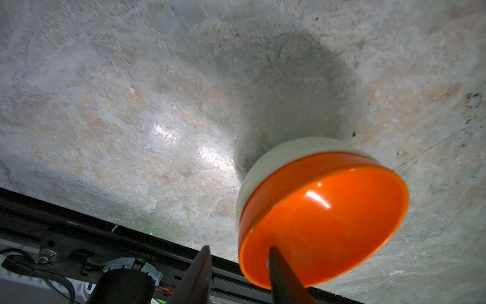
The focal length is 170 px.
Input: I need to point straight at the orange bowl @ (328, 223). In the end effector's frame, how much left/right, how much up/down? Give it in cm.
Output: Shift 8.1 centimeters to the right and 2.9 centimeters down.
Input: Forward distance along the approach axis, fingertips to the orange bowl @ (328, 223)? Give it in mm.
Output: The orange bowl @ (328, 223): 47 millimeters.
